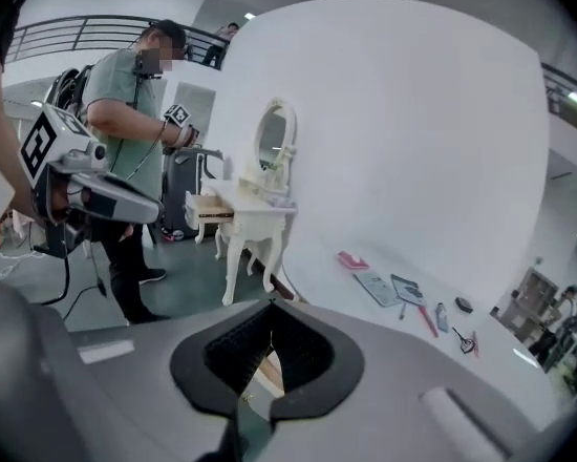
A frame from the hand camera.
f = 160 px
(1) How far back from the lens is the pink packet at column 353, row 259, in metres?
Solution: approx. 0.521 m
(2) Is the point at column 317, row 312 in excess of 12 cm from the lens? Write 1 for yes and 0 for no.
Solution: 0
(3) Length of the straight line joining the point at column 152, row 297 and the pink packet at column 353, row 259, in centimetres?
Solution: approx. 135.8 cm
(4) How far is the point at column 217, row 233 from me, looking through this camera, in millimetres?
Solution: approx. 1514 mm
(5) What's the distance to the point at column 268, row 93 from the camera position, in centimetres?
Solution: approx. 123.9 cm
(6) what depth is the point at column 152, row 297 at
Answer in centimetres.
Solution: approx. 90.5 cm
